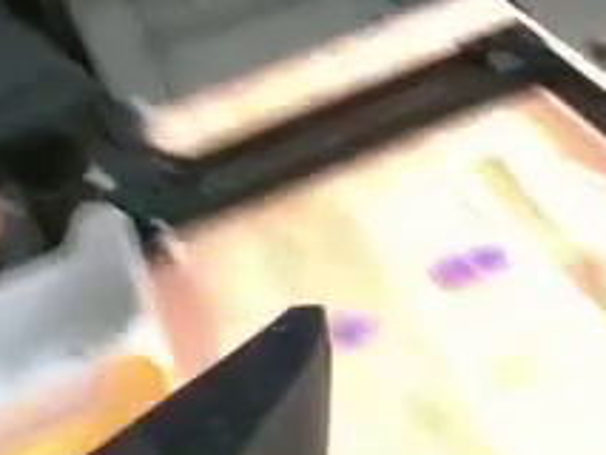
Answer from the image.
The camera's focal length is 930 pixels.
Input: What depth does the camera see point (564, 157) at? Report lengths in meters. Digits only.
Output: 0.636
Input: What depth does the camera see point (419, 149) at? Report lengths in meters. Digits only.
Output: 0.696
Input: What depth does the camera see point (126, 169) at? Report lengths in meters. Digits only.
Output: 0.698
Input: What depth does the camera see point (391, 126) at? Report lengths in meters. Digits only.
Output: 0.711
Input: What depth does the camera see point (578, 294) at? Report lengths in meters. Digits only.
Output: 0.534
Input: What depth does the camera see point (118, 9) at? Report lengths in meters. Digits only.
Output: 3.369
